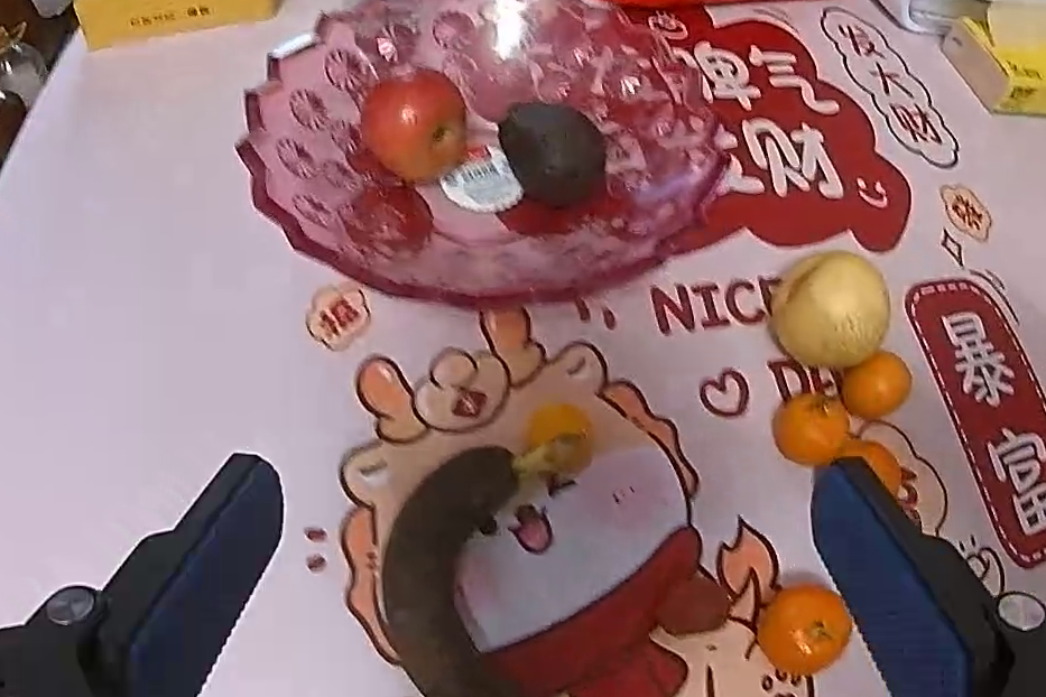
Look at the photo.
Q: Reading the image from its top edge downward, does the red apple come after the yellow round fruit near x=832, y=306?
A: no
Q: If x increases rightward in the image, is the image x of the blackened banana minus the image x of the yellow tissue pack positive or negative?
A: negative
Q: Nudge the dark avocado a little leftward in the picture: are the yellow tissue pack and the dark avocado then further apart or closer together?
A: further apart
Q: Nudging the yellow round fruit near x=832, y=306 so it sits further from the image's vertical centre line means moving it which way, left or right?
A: right
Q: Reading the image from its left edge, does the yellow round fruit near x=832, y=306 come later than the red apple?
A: yes
